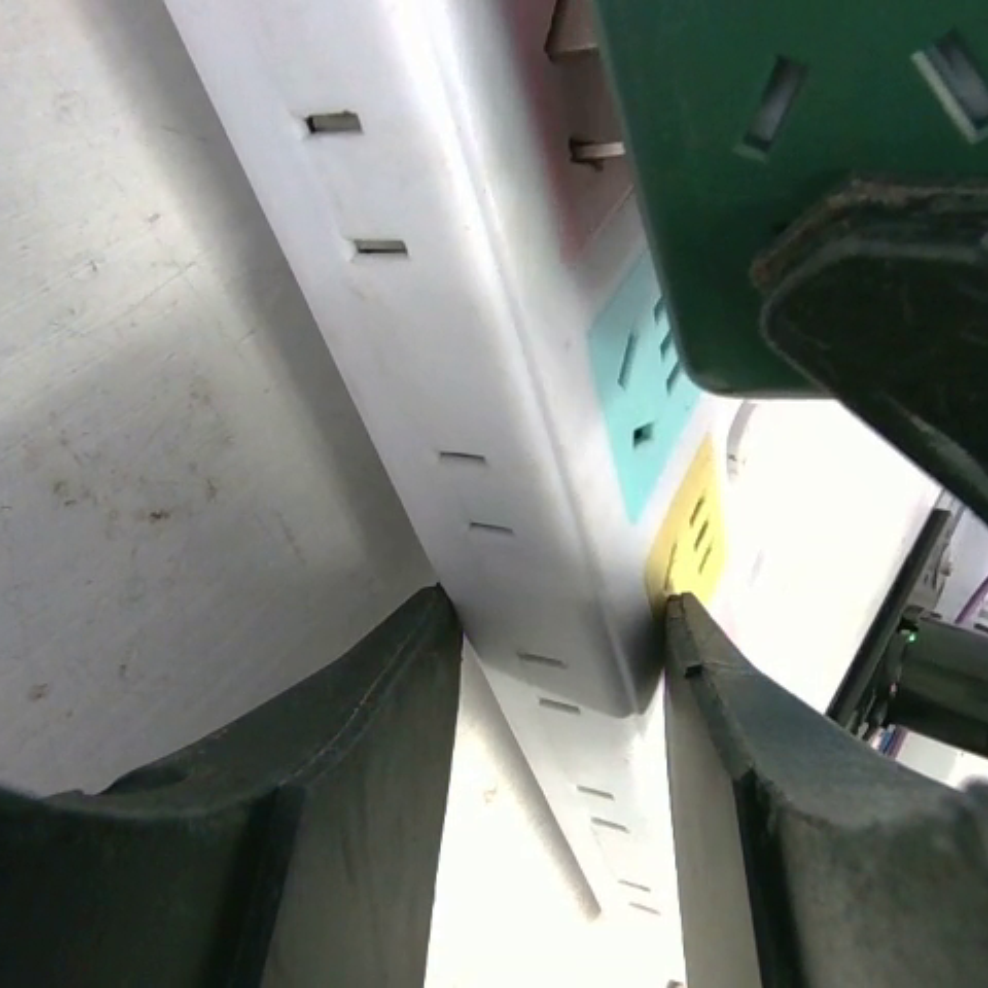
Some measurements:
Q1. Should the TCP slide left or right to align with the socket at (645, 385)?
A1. Right.

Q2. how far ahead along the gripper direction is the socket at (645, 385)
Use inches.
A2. Approx. 0.5 inches.

